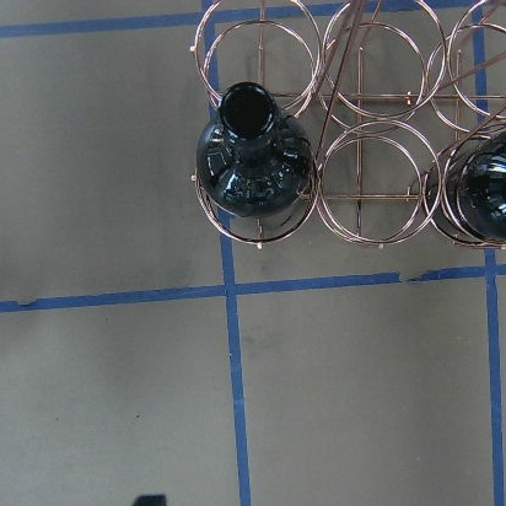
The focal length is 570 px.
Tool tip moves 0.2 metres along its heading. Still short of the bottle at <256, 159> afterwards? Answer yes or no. No.
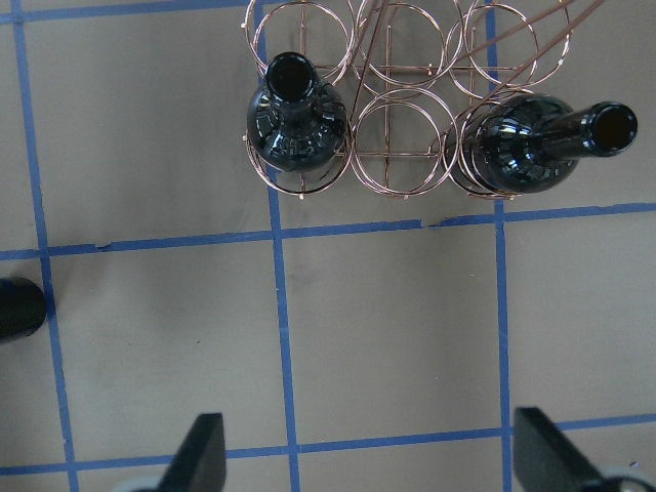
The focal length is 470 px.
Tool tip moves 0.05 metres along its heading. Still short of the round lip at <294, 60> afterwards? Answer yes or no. Yes.
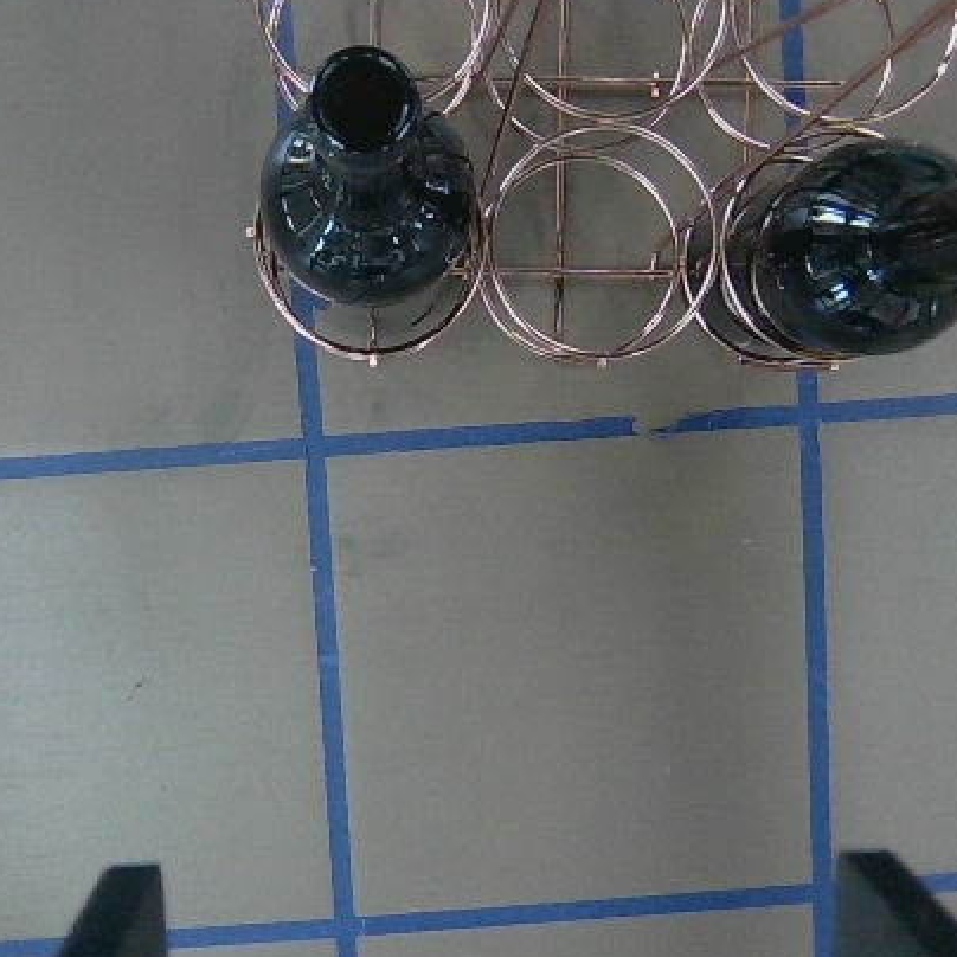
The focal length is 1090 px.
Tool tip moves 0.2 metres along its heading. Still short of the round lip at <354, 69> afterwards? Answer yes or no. No.
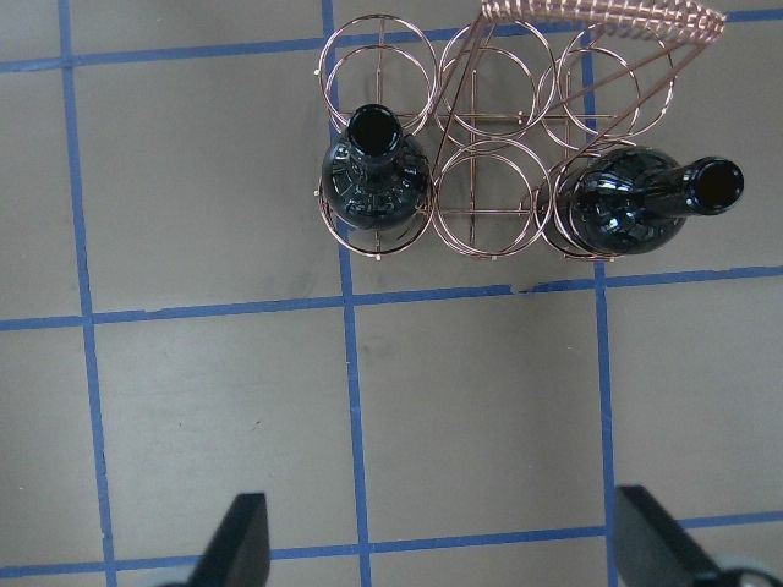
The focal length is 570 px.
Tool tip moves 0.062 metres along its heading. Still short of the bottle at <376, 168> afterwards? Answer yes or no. Yes.
